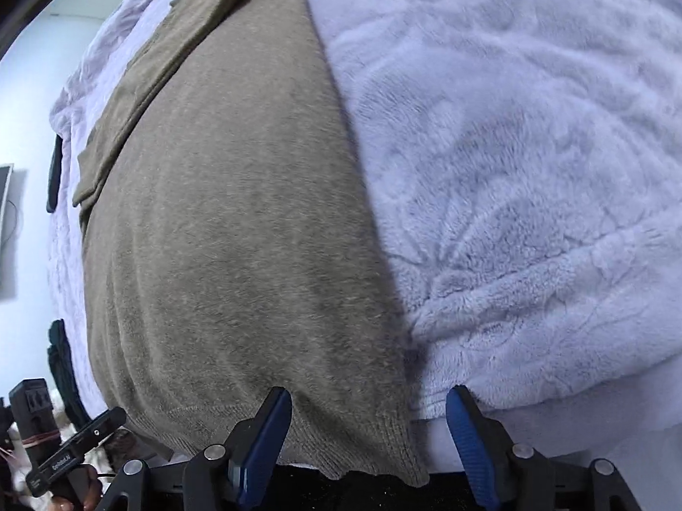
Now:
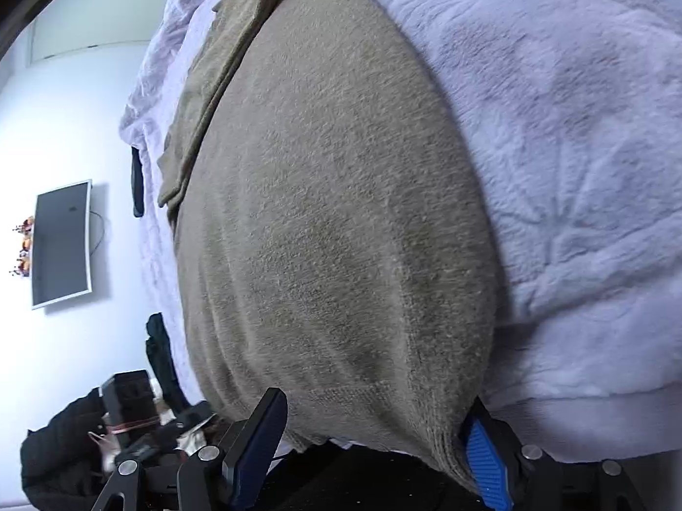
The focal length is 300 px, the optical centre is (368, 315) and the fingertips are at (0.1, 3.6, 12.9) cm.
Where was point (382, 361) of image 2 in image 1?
[280, 380]
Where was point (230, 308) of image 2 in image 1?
[136, 323]
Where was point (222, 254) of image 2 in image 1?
[131, 268]
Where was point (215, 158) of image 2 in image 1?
[136, 164]
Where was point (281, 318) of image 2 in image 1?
[185, 336]
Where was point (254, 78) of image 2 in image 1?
[188, 90]
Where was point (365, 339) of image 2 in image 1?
[261, 361]
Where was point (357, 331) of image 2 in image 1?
[254, 353]
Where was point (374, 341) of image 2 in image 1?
[270, 363]
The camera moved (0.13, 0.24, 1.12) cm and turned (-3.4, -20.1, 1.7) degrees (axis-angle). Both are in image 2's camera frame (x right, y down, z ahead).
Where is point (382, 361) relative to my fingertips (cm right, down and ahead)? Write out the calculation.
Same point in image 1: (280, 380)
Lens distortion: small
Corrected for the turn = (280, 380) rotated by (3.4, 20.1, -1.7) degrees = (390, 360)
Shift in x = 390 - 382 = 8 px, too small to triangulate
Depth ≈ 11.4 cm
Right of the camera = (x - centre x) * depth / focal length = (382 - 368) * 11.4 / 300 = 0.5 cm
Down from the camera = (y - centre y) * depth / focal length = (361 - 315) * 11.4 / 300 = 1.7 cm
From the fingertips = (right, down, depth) - fingertips = (0.5, 1.7, 11.4) - (0.1, 3.6, 12.9) = (0.4, -1.9, -1.5) cm
Is that point where the fingertips would close? no
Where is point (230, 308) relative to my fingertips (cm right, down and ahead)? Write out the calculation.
Same point in image 1: (136, 323)
Lens distortion: too large to triangulate
Depth ≈ 17.7 cm
Right of the camera ≈ -8.8 cm
Down from the camera ≈ -0.4 cm
From the fingertips = (right, down, depth) - fingertips = (-8.8, -0.4, 17.7) - (0.1, 3.6, 12.9) = (-8.9, -4.0, 4.8) cm
Is that point where the fingertips would close? no
